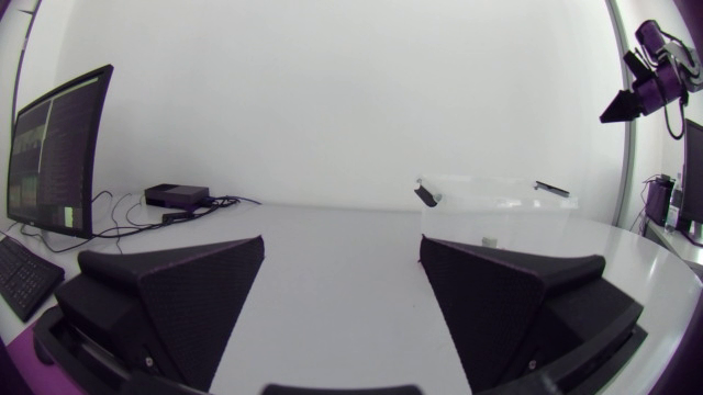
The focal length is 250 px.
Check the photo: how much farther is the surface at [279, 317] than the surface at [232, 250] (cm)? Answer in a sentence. In this image, the surface at [279, 317] is behind the surface at [232, 250] by roughly 22.4 cm.
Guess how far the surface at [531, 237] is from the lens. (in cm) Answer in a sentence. The distance between the camera and the surface at [531, 237] comes out to 30.5 cm.
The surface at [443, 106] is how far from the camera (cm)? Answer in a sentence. The distance between the camera and the surface at [443, 106] comes out to 72.9 cm.
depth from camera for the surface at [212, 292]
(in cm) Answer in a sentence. The photo places the surface at [212, 292] at a depth of 6.5 cm.
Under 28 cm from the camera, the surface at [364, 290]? No.
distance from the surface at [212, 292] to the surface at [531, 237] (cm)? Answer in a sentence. The 3D distance between the surface at [212, 292] and the surface at [531, 237] comes to 42.3 cm.
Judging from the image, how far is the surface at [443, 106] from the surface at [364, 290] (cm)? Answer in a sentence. The vector from the surface at [443, 106] to the surface at [364, 290] has a length of 61.4 cm.
